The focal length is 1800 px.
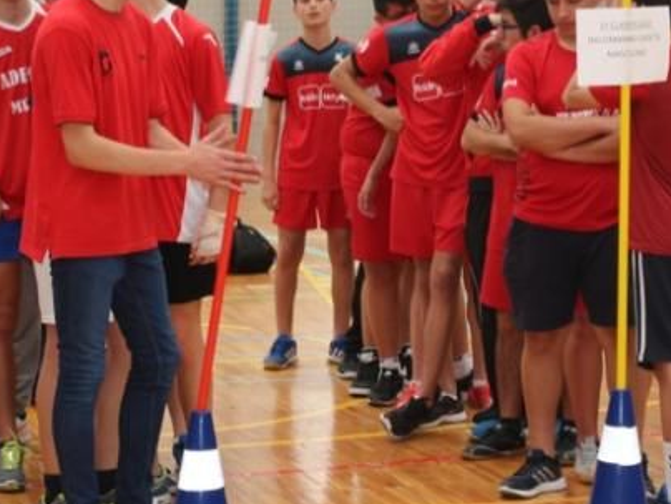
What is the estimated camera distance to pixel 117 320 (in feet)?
16.4

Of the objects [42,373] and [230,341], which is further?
[230,341]

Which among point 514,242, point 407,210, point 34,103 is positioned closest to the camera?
point 34,103

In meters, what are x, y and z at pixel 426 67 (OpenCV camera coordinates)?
(0.34, -0.70, 6.82)

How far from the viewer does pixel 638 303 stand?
539 centimetres

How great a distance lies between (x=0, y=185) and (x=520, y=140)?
169cm

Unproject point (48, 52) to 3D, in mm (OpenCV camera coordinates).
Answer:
(-744, -518, 4674)

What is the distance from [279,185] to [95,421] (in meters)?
3.32

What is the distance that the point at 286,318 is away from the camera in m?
8.44

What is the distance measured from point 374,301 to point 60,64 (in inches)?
121

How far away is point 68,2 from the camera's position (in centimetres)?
473

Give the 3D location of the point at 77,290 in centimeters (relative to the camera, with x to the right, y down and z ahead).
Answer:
(-69, 10, 482)

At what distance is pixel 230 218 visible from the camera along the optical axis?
15.5ft

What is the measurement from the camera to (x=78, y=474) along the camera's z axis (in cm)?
497

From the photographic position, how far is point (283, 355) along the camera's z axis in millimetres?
8407

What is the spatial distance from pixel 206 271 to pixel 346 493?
2.95 ft

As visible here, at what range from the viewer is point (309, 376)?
820 centimetres

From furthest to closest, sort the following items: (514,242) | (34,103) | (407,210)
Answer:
(407,210), (514,242), (34,103)

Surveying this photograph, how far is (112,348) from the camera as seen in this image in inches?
205

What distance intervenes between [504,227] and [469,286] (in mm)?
873

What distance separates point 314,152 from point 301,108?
21 cm

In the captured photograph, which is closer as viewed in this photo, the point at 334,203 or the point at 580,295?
the point at 580,295
